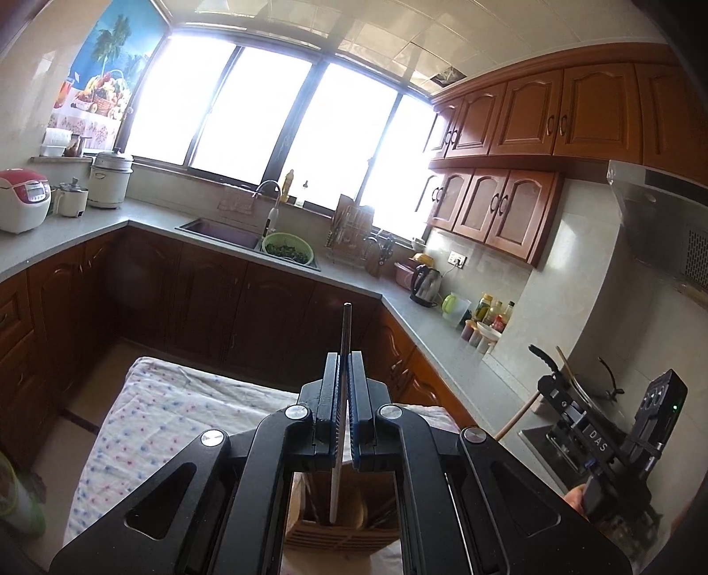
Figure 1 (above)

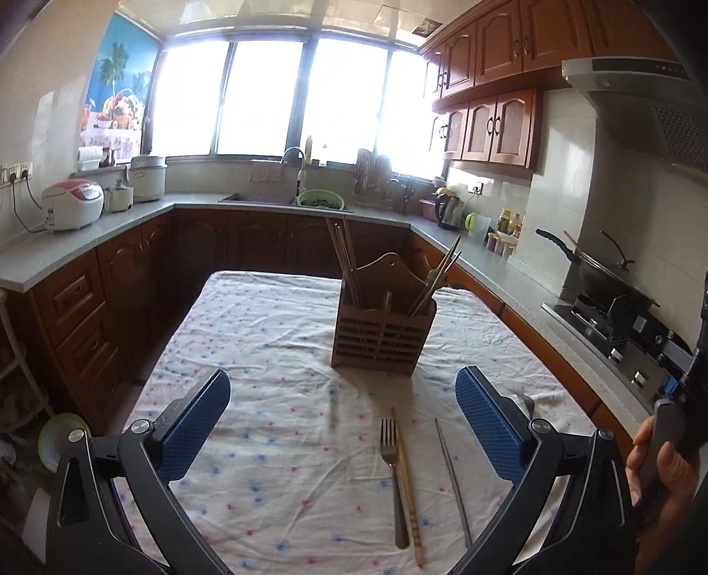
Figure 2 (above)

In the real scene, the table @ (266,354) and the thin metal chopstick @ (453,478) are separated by 1.1 feet, point to point.
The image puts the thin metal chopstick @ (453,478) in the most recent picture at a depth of 0.9 feet.
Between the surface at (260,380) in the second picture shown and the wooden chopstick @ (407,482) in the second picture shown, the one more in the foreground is the wooden chopstick @ (407,482) in the second picture shown.
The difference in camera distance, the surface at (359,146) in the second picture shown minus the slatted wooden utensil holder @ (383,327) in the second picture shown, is 5.2 feet.
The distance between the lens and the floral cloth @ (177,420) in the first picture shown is 1.2 feet.
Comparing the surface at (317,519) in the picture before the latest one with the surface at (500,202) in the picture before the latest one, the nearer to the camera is the surface at (317,519) in the picture before the latest one.
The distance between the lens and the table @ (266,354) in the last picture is 1.4 feet.
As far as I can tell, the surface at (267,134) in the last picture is 6.2 feet from the camera.
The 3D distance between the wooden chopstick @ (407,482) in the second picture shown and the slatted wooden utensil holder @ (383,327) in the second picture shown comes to 0.7 feet.
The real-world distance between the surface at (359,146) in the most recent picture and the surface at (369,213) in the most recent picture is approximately 2.6 feet.
